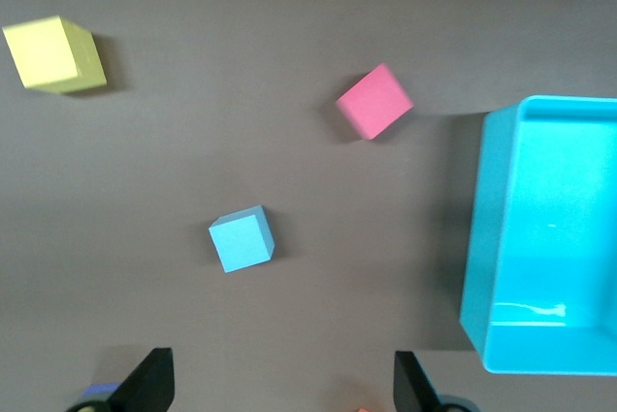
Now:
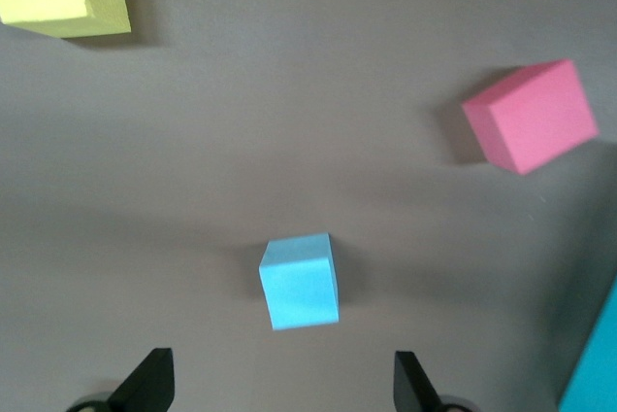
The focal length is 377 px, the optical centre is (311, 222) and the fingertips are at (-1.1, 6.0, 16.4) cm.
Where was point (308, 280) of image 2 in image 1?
[245, 232]
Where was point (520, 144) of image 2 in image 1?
[366, 120]
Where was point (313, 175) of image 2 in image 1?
[244, 164]
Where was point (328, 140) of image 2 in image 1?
[250, 139]
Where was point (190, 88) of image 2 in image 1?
[150, 116]
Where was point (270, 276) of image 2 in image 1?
[217, 232]
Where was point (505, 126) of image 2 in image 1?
[354, 109]
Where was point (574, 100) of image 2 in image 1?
[393, 88]
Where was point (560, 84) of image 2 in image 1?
[381, 79]
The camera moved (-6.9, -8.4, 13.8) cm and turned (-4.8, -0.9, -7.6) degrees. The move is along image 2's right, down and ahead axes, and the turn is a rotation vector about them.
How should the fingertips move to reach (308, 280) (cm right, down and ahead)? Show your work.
Match in image 1: (245, 232)
Lens distortion: small
Without the rotation = (245, 232) rotated by (4.8, 0.9, 7.6) degrees = (252, 192)
Shift in y = 192 - 280 = -88 px
Pixels from centre = 192 - 222 = -30 px
Depth = (focal length * move down - pixels from centre * move ahead) / shift = (377 * (-8.4) - (-30) * 13.8) / (-88) = (-3166.8 - (-414)) / (-88) = -2752.8 / (-88) = 31.3 cm
Right of the camera = (x - centre x) * depth / focal length = (308 - 311) * 31.3 / 377 = -0.2 cm
Down from the camera = (y - centre y) * depth / focal length = (280 - 222) * 31.3 / 377 = 4.8 cm
From the fingertips = (right, down, depth) - fingertips = (-0.2, 4.8, 31.3) - (-1.1, 6.0, 16.4) = (0.9, -1.2, 14.9) cm
Is that point where the fingertips would close? no
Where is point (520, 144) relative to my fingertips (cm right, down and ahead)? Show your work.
Match in image 1: (366, 120)
Lens distortion: small
Without the rotation = (366, 120) rotated by (4.8, 0.9, 7.6) degrees = (389, 94)
Shift in x = 389 - 520 = -131 px
Pixels from centre = 389 - 311 = 78 px
Depth = (focal length * move right - pixels from centre * move ahead) / shift = (377 * (-6.9) - 78 * 13.8) / (-131) = (-2601.3 - 1076.4) / (-131) = -3677.7 / (-131) = 28.1 cm
Right of the camera = (x - centre x) * depth / focal length = (520 - 311) * 28.1 / 377 = 15.6 cm
Down from the camera = (y - centre y) * depth / focal length = (144 - 222) * 28.1 / 377 = -5.8 cm
From the fingertips = (right, down, depth) - fingertips = (15.6, -5.8, 28.1) - (-1.1, 6.0, 16.4) = (16.7, -11.8, 11.7) cm
Is that point where the fingertips would close? no
